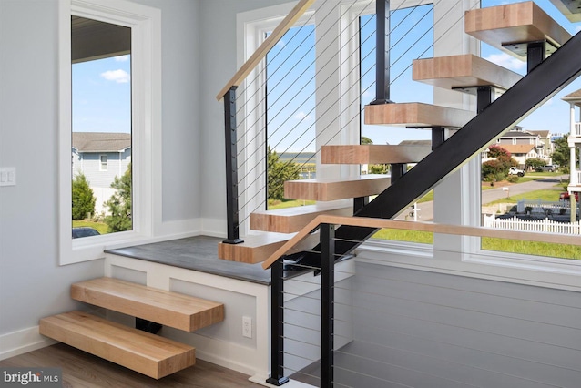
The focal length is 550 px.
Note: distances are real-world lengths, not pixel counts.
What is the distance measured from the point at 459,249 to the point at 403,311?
60 cm

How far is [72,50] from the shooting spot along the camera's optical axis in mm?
3937

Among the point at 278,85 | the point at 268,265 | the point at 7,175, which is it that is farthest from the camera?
the point at 278,85

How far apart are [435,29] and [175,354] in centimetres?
246

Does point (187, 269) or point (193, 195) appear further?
point (193, 195)

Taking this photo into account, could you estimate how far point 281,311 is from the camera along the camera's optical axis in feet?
9.57

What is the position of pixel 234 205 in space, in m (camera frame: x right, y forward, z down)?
(-0.31, 3.07, 0.06)

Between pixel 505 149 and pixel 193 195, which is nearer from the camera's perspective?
pixel 505 149

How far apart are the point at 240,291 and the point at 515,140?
1.84 metres

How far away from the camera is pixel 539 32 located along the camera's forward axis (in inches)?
86.3

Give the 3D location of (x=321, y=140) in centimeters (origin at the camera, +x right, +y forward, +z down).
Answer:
(22, 395, -38)

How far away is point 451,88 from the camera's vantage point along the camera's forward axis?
2.66 metres

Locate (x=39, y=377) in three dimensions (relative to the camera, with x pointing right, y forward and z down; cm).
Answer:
(-144, 318, 105)

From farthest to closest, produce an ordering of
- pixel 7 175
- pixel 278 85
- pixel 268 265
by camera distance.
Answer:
pixel 278 85 → pixel 7 175 → pixel 268 265

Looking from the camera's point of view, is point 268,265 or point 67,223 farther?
point 67,223

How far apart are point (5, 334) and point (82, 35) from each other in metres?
2.12

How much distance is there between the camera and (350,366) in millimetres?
3921

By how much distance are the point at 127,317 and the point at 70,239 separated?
2.26 ft

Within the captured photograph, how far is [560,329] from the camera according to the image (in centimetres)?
305

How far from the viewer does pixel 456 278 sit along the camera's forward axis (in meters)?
3.38

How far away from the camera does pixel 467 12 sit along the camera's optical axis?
2.23 m

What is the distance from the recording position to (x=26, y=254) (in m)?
3.57

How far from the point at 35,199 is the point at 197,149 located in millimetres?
1474
